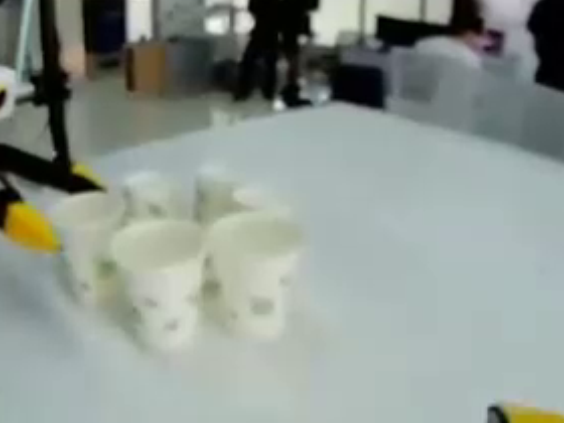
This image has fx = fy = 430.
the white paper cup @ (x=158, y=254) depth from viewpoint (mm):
315
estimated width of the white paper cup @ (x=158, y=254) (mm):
56
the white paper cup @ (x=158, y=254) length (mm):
103
